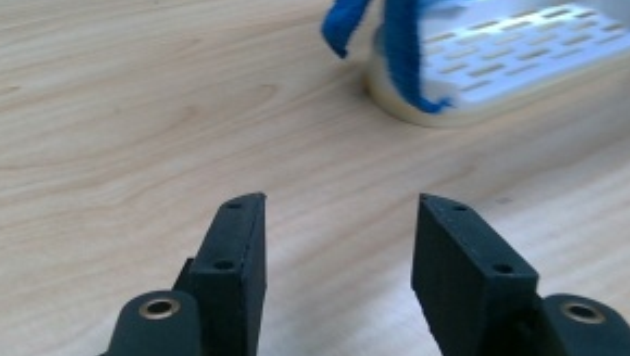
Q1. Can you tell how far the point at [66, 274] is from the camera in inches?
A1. 6.3

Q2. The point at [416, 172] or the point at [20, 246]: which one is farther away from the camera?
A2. point at [416, 172]

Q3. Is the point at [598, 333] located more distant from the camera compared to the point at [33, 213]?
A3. No.

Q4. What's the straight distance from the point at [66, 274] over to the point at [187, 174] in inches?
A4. 2.4

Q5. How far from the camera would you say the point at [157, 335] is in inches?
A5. 2.4

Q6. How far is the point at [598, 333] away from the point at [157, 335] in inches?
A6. 2.3

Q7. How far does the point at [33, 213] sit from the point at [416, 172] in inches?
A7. 6.1

